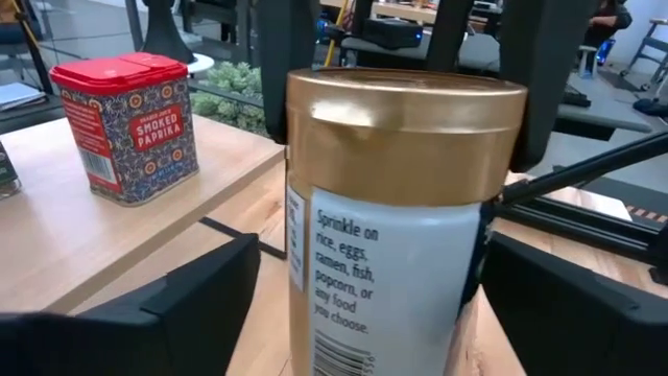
The segment joining pixel [554, 323] and the red square tin seen at [125, 124] has a length of 218mm.
The estimated depth of the red square tin seen at [125, 124] from the camera is 194mm.
Seen from the camera, pixel [476, 142] lies at a depth of 71mm.
